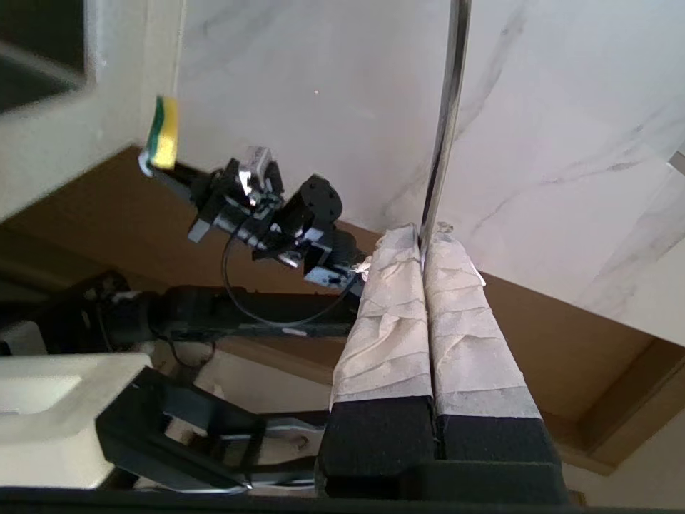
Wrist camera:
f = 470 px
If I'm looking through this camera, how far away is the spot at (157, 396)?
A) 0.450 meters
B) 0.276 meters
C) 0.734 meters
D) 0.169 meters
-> A
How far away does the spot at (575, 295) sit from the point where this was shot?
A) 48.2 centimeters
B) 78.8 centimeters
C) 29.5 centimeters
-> B
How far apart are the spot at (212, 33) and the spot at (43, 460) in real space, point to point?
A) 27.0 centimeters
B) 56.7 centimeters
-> B
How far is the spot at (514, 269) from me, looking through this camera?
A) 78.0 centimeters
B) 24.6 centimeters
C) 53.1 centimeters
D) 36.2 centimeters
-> A
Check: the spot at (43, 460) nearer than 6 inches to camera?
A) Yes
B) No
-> B
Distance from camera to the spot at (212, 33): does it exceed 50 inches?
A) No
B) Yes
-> A
